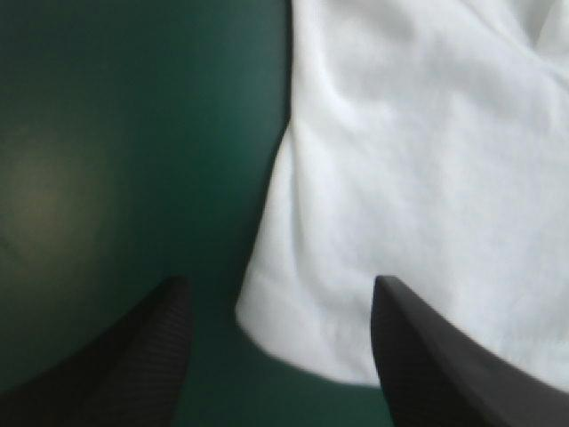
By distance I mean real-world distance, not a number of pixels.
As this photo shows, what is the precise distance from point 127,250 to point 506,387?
12.6 cm

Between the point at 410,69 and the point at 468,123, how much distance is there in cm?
2.7

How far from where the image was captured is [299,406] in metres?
0.170

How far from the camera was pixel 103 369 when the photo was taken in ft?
0.242

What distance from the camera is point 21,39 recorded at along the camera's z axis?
14.6cm

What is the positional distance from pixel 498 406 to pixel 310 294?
10.0 cm

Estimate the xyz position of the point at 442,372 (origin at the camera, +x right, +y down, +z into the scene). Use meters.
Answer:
(0.027, 0.030, 0.074)

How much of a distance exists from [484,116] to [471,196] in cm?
2.9

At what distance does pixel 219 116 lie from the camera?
0.156 metres

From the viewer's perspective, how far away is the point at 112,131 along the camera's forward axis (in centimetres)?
15.2

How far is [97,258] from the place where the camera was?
15.7 centimetres

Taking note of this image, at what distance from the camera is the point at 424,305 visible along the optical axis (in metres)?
0.099

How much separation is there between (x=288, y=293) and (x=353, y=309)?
0.025 m

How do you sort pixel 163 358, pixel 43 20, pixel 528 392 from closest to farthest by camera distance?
pixel 528 392 < pixel 163 358 < pixel 43 20

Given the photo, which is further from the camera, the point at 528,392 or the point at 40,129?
the point at 40,129

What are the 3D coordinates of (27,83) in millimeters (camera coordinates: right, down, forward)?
(-84, -36, 148)

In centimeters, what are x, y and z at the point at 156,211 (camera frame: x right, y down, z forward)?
(-4.4, 0.7, 15.7)

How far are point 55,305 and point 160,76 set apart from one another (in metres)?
0.089

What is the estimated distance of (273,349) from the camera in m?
0.163

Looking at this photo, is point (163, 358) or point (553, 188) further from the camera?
point (553, 188)

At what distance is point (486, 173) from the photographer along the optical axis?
160 mm

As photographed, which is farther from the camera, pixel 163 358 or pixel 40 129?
pixel 40 129

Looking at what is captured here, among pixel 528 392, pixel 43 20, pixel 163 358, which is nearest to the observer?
pixel 528 392
